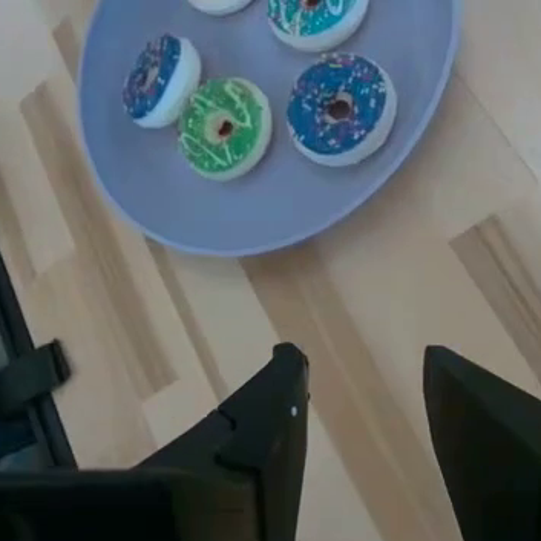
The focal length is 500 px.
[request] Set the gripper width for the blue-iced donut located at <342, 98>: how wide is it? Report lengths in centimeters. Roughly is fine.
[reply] 5 cm
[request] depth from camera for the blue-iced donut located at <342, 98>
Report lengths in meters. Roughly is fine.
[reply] 0.22 m
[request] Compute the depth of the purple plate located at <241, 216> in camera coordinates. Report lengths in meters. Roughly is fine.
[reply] 0.23 m
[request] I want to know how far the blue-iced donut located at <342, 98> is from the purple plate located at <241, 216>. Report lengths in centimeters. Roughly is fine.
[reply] 7 cm
